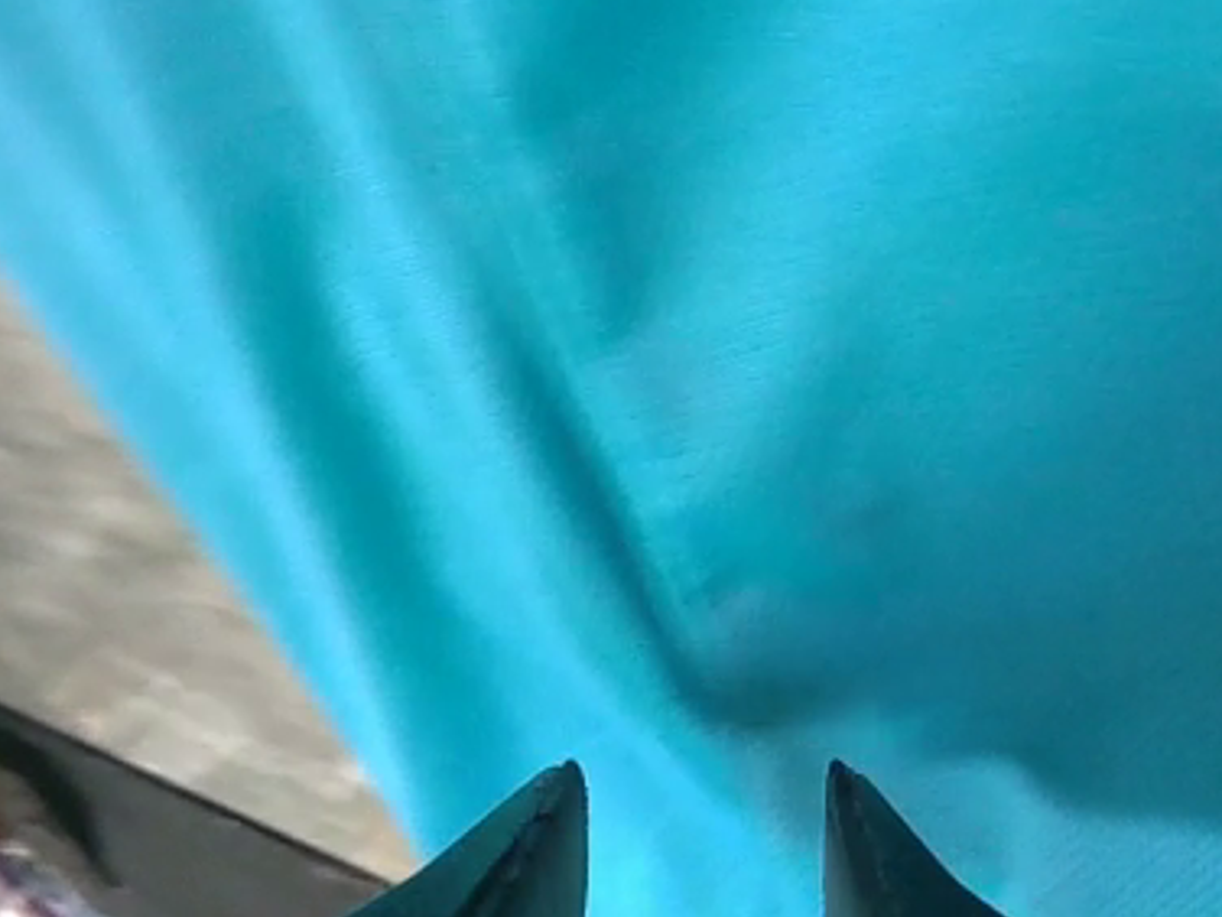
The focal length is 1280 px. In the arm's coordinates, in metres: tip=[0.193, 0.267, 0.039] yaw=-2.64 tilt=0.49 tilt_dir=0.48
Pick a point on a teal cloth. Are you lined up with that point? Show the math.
Teal cloth: pixel (1106, 352)
Going straight down, the gripper lands at: (769, 693)
Gap right in the picture: about 0.029 m
Gap up in the picture: about 0.058 m
Picture right, in the arm's axes = (cos(yaw), sin(yaw)) = (cos(-2.64), sin(-2.64)) = (-0.877, -0.481)
Picture up, in the arm's axes = (-sin(yaw), cos(yaw)) = (0.481, -0.877)
Move = gap right * picture right + gap up * picture up = 0.029 * (-0.877, -0.481) + 0.058 * (0.481, -0.877) = (0.002, -0.065) m
Goal = tip + move = (0.193, 0.267) + (0.002, -0.065) = (0.195, 0.202) m
Distance to move = sqrt(0.002^2 + (-0.065)^2) = 0.065 m
Lined up (within 0.02 m)? 0.065 >= 0.02, so no
